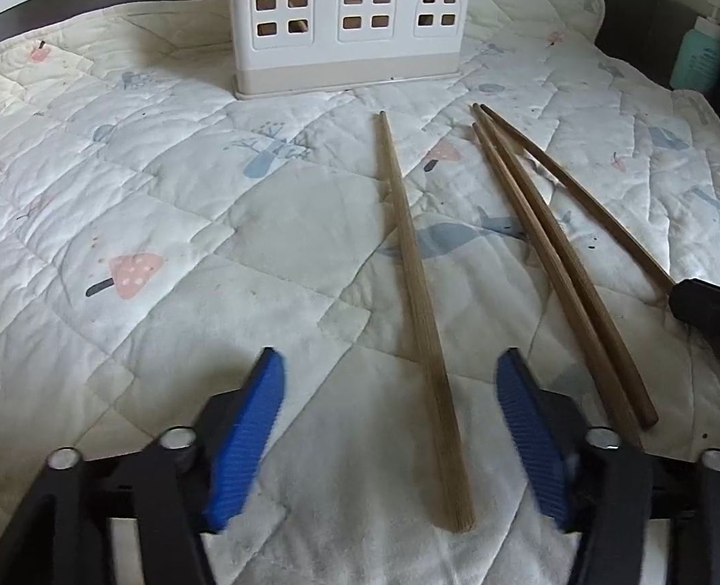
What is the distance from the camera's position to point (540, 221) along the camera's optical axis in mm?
191

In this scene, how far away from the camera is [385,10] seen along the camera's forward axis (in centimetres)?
25.6

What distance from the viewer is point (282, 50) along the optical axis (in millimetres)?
260

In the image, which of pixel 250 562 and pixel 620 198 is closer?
pixel 250 562

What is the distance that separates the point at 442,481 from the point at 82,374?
0.134 metres

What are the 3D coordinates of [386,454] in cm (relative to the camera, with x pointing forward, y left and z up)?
(12.3, -0.7, -5.0)

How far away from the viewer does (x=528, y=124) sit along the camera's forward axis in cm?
26.4

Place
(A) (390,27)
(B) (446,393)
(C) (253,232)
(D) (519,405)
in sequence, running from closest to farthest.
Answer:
(D) (519,405)
(B) (446,393)
(C) (253,232)
(A) (390,27)

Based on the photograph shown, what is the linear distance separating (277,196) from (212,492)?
0.521 ft

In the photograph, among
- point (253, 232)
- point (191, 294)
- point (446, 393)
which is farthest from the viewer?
point (253, 232)

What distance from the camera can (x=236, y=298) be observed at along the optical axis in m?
0.160

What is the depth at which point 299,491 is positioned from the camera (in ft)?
0.375

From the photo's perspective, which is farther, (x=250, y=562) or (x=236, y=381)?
(x=236, y=381)

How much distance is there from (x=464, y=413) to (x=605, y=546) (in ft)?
0.278

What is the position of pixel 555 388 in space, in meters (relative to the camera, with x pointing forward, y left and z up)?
(0.135, -0.069, -0.036)

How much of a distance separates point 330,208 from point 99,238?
0.393 feet

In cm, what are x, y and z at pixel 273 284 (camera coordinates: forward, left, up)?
(16.5, 3.5, 0.3)

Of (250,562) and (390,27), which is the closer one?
(250,562)

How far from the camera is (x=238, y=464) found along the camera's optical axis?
0.081 metres

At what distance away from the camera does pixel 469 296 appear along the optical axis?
0.162m

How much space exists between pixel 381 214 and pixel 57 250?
169 millimetres

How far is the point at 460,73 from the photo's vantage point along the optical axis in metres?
0.323

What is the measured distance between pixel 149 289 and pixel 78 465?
10.9 cm
